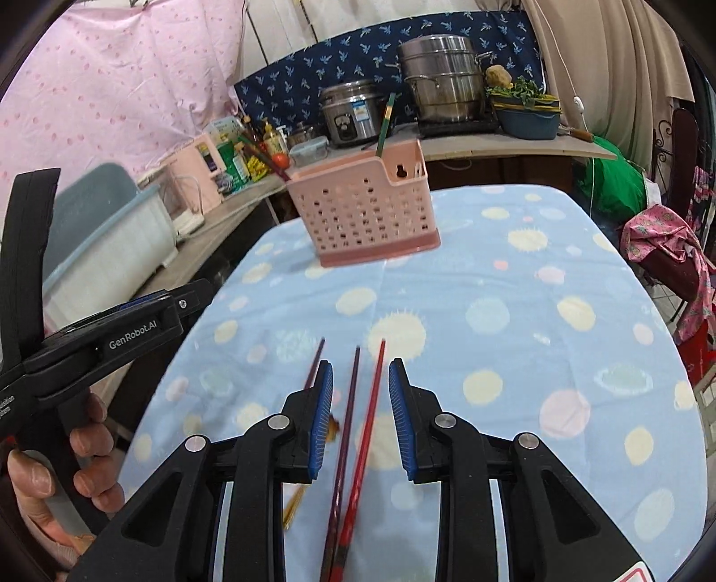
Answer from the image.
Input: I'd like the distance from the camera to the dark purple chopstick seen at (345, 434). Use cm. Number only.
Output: 22.0
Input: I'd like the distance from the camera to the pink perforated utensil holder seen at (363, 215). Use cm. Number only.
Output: 35.7
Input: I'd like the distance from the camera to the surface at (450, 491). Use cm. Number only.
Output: 5.1
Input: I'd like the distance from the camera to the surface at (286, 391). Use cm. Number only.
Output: 27.4
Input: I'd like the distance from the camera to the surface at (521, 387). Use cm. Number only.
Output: 19.8
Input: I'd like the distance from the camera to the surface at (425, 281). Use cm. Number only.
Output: 33.2
